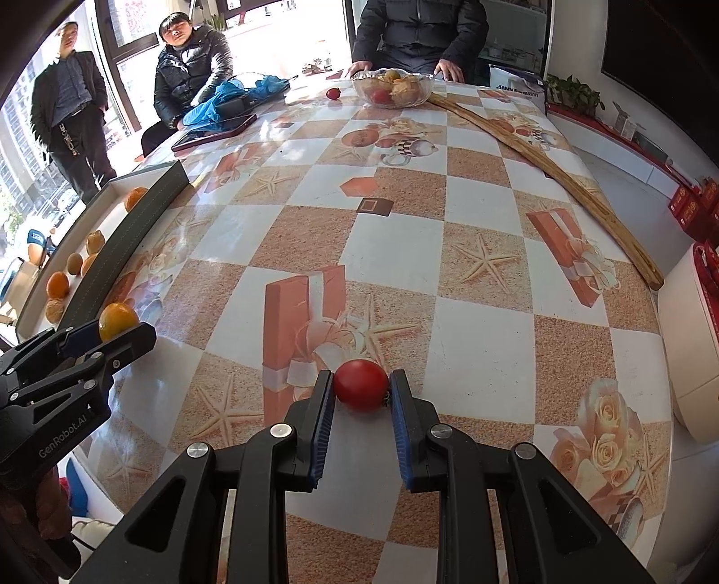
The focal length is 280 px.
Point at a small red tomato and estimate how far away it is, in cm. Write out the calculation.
Pixel: (360, 385)
Endpoints: (361, 358), (361, 413)
Apparent span = 413 − 358 = 55 px
Physical span ≈ 2.3 cm
Distance from the camera = focal length × physical span / apparent span = 280 × 2.3 / 55 = 11.7 cm
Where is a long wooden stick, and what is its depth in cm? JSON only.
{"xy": [557, 175], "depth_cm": 20.5}
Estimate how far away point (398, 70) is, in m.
0.326
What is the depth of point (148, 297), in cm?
17.4
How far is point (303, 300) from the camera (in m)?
0.161
